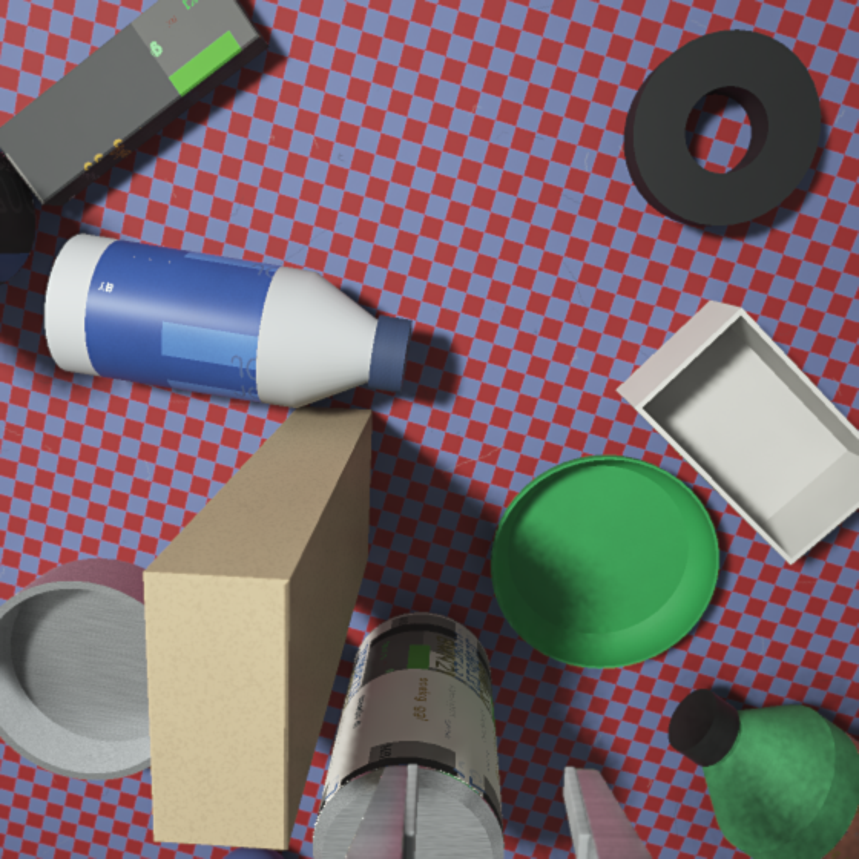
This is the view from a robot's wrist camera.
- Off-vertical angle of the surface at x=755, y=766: 51 degrees
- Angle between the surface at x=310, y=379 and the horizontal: 41 degrees
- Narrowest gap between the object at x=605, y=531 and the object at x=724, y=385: 0.8 cm
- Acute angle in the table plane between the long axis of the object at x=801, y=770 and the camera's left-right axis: 36 degrees
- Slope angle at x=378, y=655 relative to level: 90 degrees
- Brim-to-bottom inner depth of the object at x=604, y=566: 1.7 cm
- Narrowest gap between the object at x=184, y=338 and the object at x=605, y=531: 6.9 cm
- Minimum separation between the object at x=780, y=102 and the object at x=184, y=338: 10.7 cm
